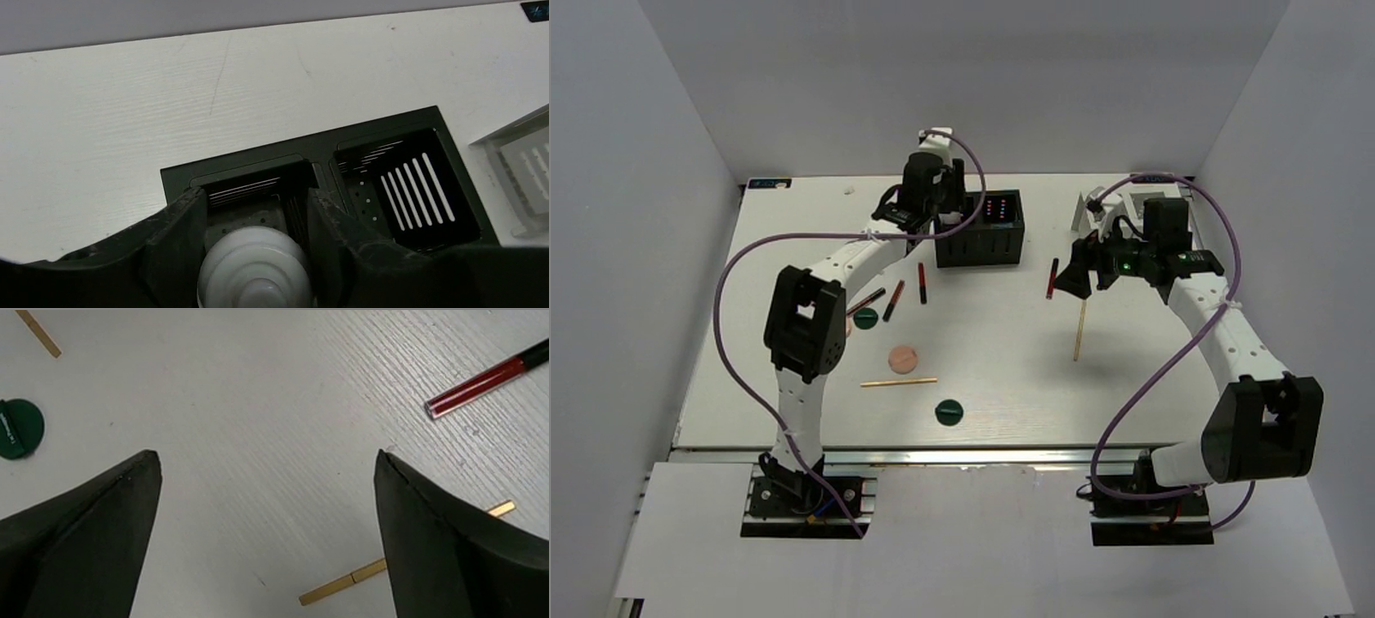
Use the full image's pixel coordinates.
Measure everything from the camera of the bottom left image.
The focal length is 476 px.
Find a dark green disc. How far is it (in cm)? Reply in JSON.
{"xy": [17, 428], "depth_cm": 39.7}
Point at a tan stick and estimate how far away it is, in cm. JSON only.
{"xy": [370, 571], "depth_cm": 31.3}
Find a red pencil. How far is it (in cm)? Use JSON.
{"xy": [504, 371], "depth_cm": 30.6}
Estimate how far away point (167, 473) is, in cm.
36.3
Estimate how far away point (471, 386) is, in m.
0.31
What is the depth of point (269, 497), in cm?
34.0
